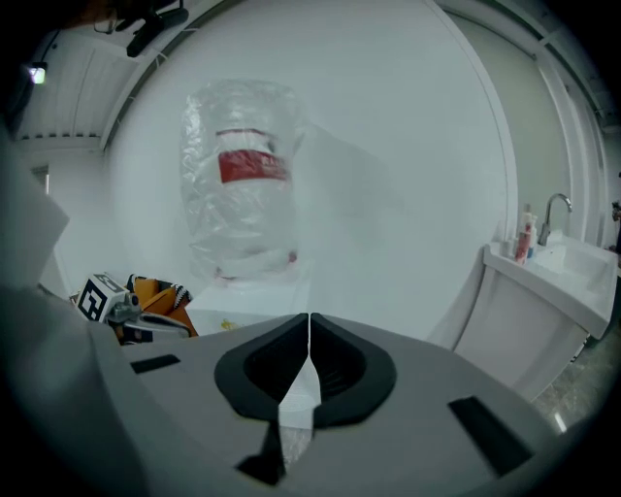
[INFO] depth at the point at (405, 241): 43.6 cm.
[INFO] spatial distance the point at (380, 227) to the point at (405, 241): 9.7 cm.
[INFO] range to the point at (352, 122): 37.5 cm.
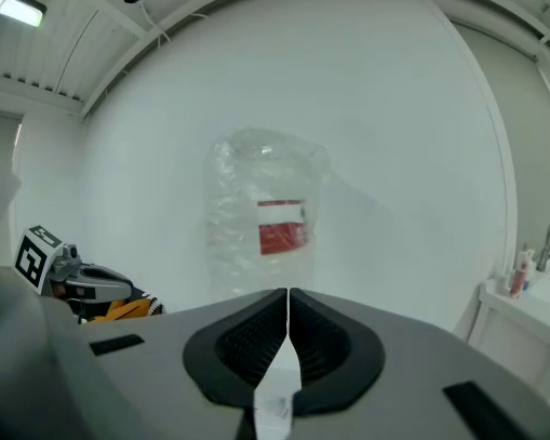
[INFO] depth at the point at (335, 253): 50.8 cm.
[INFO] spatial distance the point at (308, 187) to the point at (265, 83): 56.0 cm.
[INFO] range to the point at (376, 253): 46.7 cm.
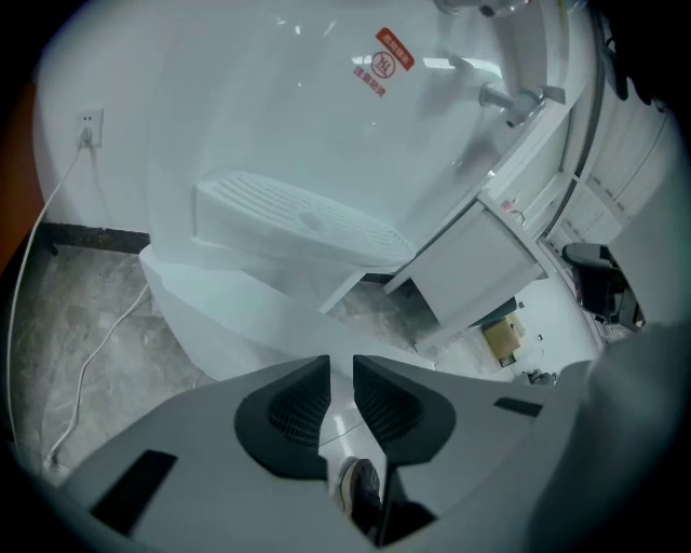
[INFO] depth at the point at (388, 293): 103.1 cm.
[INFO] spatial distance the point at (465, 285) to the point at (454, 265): 12.1 cm.
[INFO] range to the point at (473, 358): 124.7 cm.
